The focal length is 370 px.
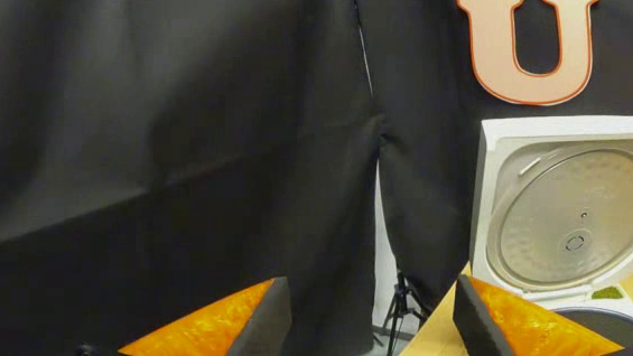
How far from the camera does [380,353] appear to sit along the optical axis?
54.33 inches

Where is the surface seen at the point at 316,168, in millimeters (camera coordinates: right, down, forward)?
(-1, -25, 833)

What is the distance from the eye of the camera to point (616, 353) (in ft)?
0.196

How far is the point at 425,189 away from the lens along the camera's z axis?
39.55 inches

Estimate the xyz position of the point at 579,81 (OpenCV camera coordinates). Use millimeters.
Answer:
(536, -216, 562)

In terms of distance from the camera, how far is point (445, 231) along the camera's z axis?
1.017m

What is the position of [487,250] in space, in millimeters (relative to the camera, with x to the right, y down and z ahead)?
(171, 88, 329)

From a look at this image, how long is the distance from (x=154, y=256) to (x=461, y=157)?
77.5cm

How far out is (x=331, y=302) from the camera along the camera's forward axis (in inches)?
39.51

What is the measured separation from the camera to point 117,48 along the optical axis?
43.7cm

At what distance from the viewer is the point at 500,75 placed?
69.7 cm

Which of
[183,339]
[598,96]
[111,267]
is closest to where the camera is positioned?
[183,339]

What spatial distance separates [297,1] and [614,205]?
0.742m

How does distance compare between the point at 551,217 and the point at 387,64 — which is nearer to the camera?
the point at 551,217

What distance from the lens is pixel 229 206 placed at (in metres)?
0.641

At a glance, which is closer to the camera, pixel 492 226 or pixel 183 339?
pixel 183 339

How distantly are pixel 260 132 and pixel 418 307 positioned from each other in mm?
946

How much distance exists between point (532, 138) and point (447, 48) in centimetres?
67.1

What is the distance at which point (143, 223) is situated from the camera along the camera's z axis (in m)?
0.505

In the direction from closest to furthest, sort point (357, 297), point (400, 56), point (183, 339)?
1. point (183, 339)
2. point (400, 56)
3. point (357, 297)

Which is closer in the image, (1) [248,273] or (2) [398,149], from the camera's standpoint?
(1) [248,273]

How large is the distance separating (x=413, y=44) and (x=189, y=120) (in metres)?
0.629

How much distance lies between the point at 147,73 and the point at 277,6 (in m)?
0.337
